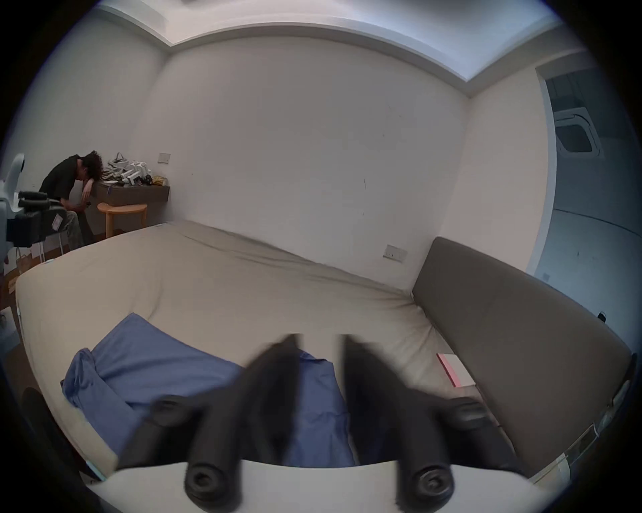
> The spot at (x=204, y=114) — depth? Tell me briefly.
The camera is separated from the spot at (x=204, y=114) by 1093 mm.
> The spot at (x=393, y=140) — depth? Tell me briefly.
The camera is separated from the spot at (x=393, y=140) by 1135 mm.
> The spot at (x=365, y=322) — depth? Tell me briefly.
The camera is separated from the spot at (x=365, y=322) by 833 mm.
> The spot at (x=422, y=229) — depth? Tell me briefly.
The camera is separated from the spot at (x=422, y=229) by 1297 mm.
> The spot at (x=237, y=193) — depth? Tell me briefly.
The camera is separated from the spot at (x=237, y=193) by 1289 mm.
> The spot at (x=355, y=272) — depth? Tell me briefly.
The camera is separated from the spot at (x=355, y=272) by 1417 mm.
